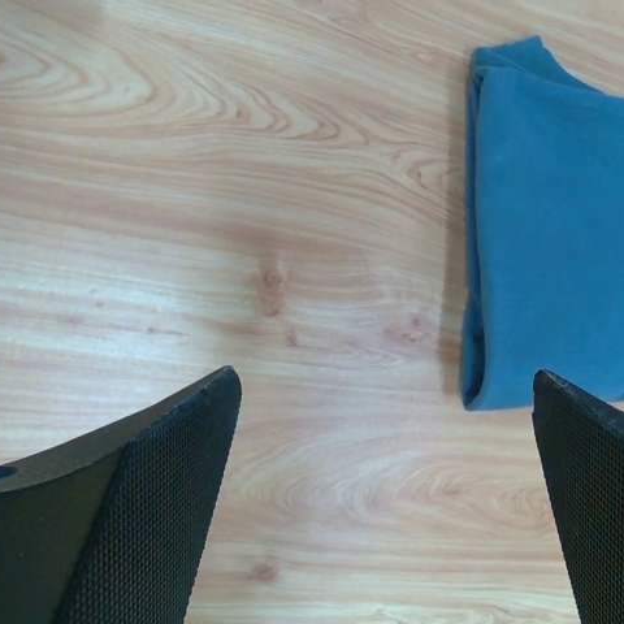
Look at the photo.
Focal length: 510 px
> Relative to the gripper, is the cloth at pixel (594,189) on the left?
Nope.
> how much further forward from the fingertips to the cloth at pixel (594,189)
~0.196 m.
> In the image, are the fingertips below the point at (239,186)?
Yep.
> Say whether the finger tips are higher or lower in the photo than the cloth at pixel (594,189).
Lower.
